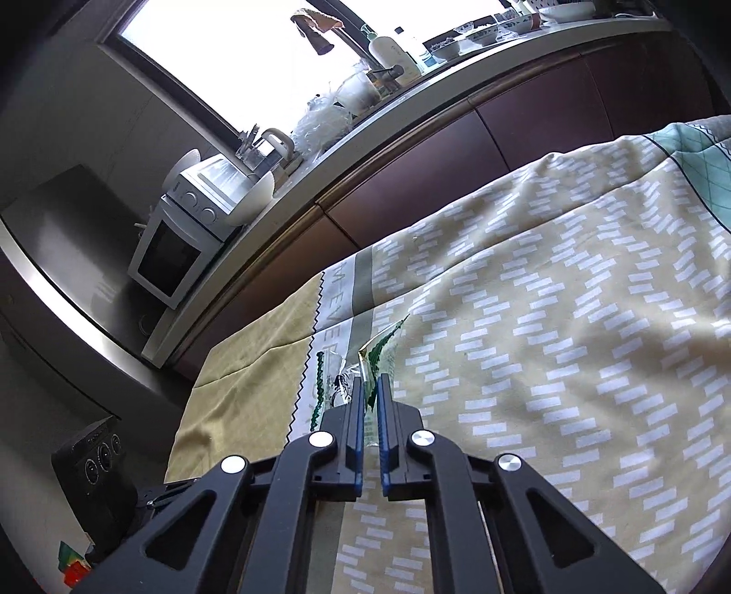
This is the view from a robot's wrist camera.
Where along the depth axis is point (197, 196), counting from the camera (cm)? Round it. 61 cm
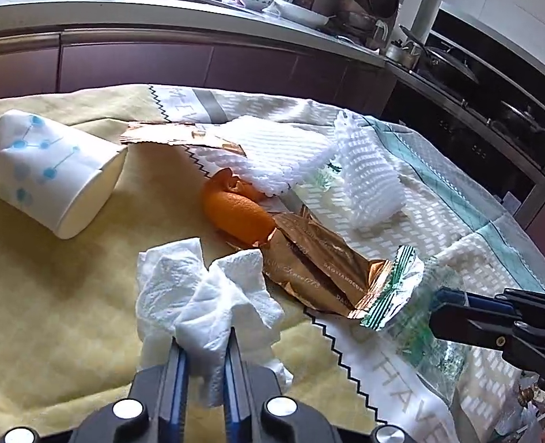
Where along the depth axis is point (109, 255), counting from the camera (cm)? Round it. 18 cm
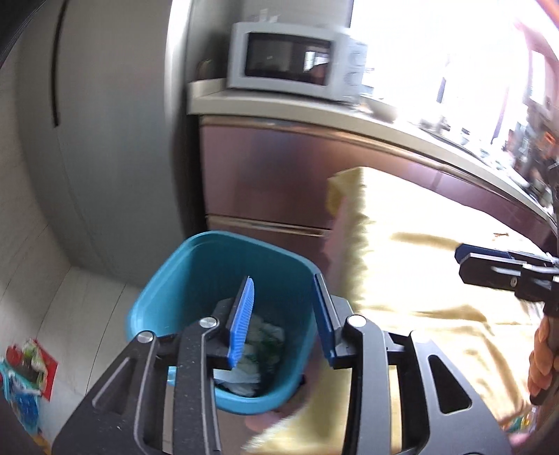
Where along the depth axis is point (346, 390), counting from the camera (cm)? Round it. 11 cm
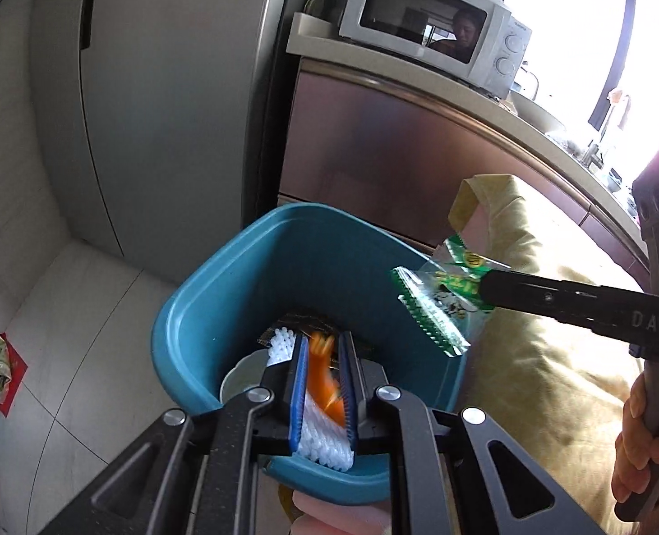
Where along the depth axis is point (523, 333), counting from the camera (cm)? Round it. 15 cm
